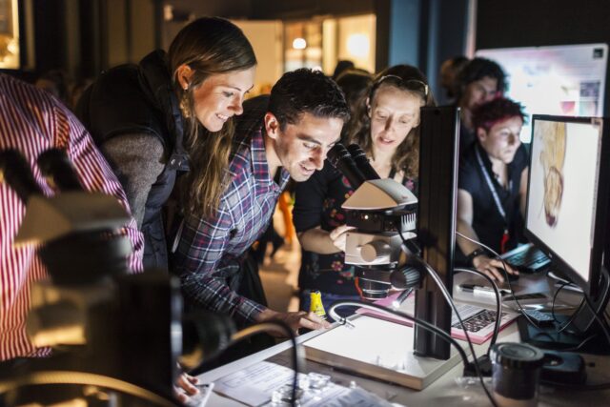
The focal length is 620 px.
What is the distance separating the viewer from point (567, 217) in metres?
1.44

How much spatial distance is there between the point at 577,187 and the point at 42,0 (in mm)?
4253

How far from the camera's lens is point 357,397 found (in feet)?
3.65

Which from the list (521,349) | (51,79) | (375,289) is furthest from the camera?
(51,79)

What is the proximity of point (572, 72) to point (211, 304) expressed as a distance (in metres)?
3.70

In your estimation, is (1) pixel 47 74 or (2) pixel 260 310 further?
(1) pixel 47 74

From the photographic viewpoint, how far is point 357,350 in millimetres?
1289

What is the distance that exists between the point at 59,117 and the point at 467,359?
35.0 inches

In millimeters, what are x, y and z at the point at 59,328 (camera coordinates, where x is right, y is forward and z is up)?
(-252, 638, -128)

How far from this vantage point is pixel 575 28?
14.8ft

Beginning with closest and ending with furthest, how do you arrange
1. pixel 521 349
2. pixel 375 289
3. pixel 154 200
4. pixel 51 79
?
pixel 521 349 < pixel 375 289 < pixel 154 200 < pixel 51 79

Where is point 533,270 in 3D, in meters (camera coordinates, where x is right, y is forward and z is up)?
(0.74, 2.02, -0.22)

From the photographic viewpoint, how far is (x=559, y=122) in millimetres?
1516

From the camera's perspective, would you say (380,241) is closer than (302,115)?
Yes

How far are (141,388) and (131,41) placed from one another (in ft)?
18.6

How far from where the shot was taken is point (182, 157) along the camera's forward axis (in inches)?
63.7

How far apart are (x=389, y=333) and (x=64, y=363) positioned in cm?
83

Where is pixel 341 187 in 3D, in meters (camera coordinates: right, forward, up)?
(0.12, 2.04, 0.05)

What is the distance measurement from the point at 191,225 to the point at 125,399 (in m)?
0.92

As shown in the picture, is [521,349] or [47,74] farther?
[47,74]

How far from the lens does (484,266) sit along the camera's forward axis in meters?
1.99

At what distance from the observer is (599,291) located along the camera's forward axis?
149cm

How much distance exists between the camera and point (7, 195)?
97 cm
